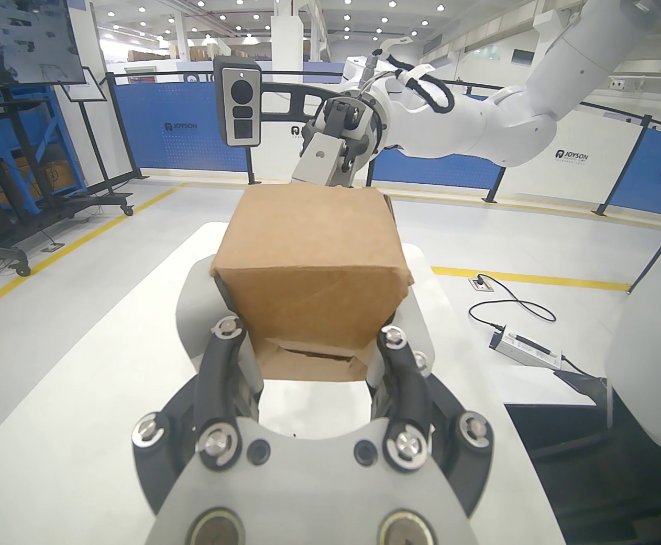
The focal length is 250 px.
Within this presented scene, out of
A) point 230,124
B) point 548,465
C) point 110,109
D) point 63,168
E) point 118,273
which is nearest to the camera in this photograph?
point 230,124

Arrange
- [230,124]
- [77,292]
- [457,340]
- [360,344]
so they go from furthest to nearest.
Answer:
[77,292], [457,340], [230,124], [360,344]

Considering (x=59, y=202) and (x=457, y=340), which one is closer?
(x=457, y=340)

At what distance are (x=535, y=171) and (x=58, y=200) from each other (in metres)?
4.66

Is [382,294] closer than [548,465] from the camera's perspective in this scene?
Yes

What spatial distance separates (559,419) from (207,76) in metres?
3.55

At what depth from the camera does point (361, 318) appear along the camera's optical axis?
0.319 feet

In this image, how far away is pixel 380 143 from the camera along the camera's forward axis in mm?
271

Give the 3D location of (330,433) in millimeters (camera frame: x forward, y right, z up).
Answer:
(272, 1, -179)

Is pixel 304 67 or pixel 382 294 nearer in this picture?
pixel 382 294

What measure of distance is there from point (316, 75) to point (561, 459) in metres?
3.14

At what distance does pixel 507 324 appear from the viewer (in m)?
1.33

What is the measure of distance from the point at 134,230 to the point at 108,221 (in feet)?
1.23

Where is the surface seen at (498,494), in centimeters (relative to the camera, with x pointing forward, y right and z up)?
(24.0, 17.1, -22.4)

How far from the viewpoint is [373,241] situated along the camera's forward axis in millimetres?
93

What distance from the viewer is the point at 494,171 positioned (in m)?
2.81

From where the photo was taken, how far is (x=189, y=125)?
8.786 feet

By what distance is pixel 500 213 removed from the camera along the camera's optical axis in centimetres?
264.9

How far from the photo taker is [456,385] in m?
0.35

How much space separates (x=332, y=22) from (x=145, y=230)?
5.86 meters

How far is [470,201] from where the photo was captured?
2.92 m

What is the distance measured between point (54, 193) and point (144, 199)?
0.72m

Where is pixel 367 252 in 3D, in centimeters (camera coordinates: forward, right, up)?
(8.9, 1.3, 0.7)
